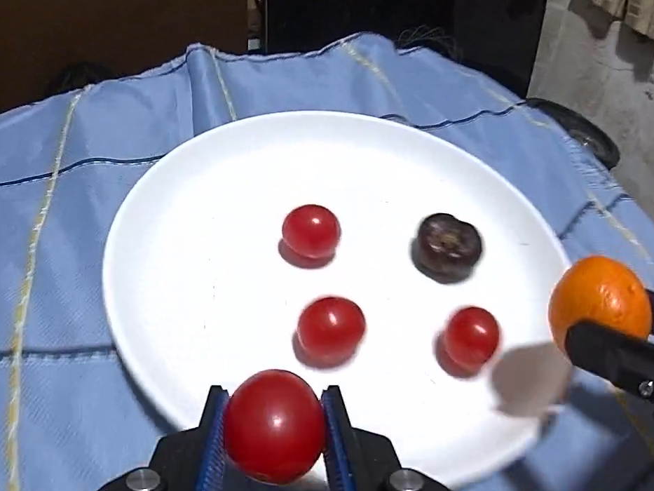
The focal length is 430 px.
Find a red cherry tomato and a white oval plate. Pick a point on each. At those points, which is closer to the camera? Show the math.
Red cherry tomato: at (273, 419), depth: about 10.2 cm
White oval plate: at (202, 298), depth: about 22.1 cm
Depths: 10.2 < 22.1
Closer to the camera: red cherry tomato
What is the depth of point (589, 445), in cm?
17.5
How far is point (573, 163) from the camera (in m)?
0.317
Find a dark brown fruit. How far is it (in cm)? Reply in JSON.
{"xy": [448, 245], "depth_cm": 22.5}
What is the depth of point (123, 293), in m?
0.191
